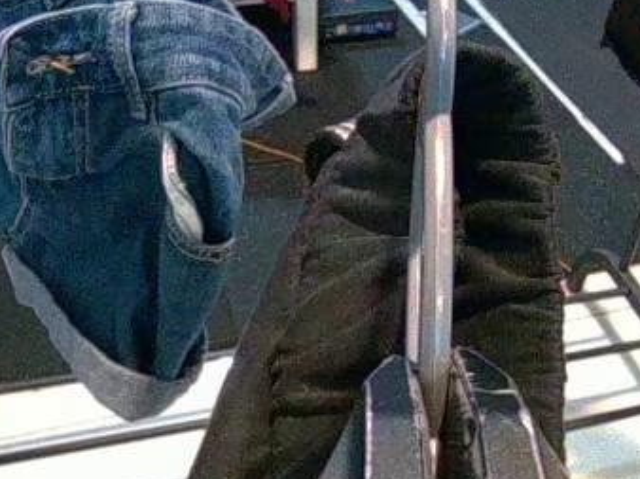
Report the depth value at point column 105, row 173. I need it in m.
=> 0.422m.
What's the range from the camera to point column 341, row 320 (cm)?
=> 13.5cm.
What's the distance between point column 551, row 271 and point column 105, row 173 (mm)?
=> 316mm.
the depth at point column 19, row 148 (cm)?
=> 42.2cm.
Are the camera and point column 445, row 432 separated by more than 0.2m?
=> No.
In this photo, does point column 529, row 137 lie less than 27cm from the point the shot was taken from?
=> Yes.
